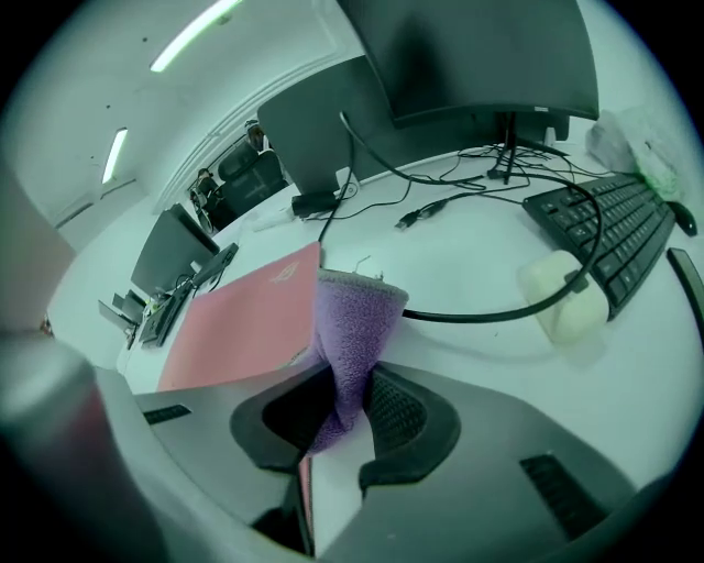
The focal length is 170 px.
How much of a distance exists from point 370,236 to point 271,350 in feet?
0.613

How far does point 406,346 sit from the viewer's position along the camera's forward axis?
0.117 meters

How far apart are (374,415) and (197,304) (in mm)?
493

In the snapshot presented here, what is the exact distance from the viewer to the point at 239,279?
12.20 inches

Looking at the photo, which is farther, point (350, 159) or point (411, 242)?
point (350, 159)

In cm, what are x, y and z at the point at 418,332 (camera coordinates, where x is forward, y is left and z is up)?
(11.9, -5.4, -4.1)

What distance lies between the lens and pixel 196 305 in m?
0.348

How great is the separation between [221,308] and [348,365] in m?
0.302

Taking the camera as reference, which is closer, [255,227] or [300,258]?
[300,258]

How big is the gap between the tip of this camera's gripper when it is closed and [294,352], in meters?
0.068

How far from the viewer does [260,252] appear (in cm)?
36.4

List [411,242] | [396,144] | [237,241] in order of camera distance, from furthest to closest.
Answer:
[237,241]
[396,144]
[411,242]

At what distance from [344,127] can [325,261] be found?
0.274 metres

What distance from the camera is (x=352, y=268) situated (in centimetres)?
19.6

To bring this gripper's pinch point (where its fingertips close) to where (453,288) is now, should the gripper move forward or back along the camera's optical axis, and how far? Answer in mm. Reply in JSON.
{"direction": "forward", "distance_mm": 23}

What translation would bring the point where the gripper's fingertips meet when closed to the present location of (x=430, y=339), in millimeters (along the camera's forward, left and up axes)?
(6, -68, 8)

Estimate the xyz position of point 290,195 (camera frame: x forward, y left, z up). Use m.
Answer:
(0.645, 0.247, 0.359)

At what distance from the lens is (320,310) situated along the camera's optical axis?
0.338 feet

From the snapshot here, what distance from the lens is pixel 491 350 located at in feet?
0.288

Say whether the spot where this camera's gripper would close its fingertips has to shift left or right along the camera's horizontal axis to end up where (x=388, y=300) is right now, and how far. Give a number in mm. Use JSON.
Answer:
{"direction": "right", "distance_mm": 31}

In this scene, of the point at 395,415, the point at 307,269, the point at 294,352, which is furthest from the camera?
the point at 307,269

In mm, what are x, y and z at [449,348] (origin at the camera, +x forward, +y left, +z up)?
(102, -71, -49)

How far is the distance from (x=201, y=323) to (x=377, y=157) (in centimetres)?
43.1

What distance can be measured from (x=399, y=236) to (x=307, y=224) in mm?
219

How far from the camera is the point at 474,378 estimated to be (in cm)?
8.3

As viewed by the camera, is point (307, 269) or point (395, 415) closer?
point (395, 415)

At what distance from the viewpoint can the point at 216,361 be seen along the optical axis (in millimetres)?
188
